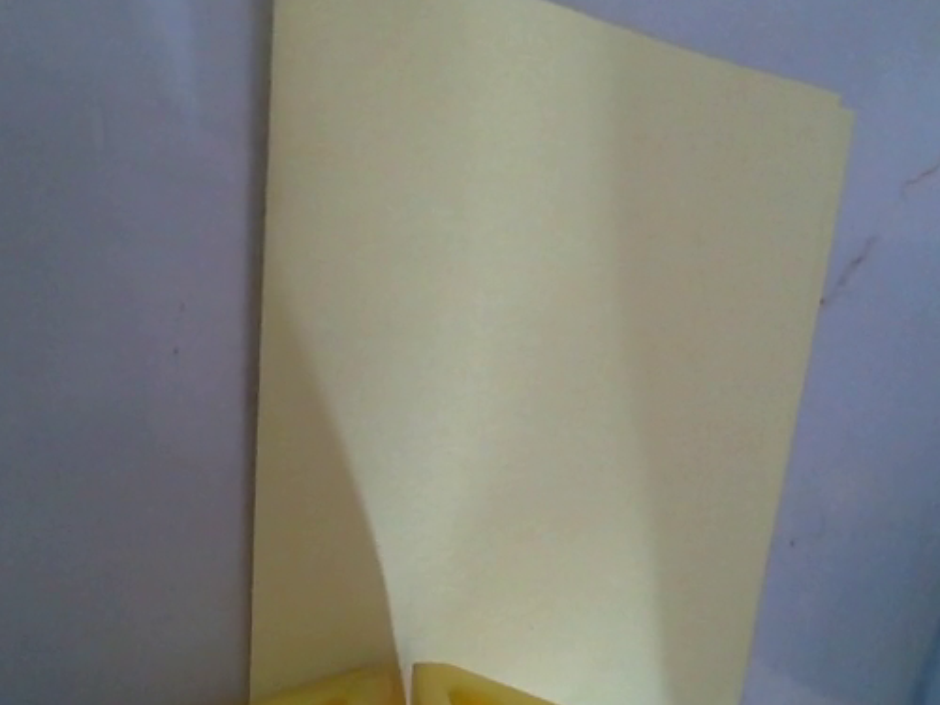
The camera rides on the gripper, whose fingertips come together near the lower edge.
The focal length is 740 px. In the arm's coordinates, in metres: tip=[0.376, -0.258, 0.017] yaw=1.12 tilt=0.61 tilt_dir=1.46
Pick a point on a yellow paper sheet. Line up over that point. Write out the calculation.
Yellow paper sheet: at (549, 220)
Where the gripper would land: (389, 700)
Offset right in the image ≈ 0.023 m
Offset up in the image ≈ 0.059 m
Image right, in the arm's axes = (cos(yaw), sin(yaw)) = (cos(1.12), sin(1.12)) = (0.436, 0.900)
Image up, in the arm's axes = (-sin(yaw), cos(yaw)) = (-0.900, 0.436)
Move = offset right × image right + offset up × image up = 0.023 × (0.436, 0.900) + 0.059 × (-0.900, 0.436) = (-0.043, 0.046) m
Target = tip + move = (0.376, -0.258) + (-0.043, 0.046) = (0.333, -0.212) m
Length of the move = √((-0.043)² + 0.046²) = 0.063 m
Lined up to begin with (within 0.02 m)? 0.063 ≥ 0.02, so no
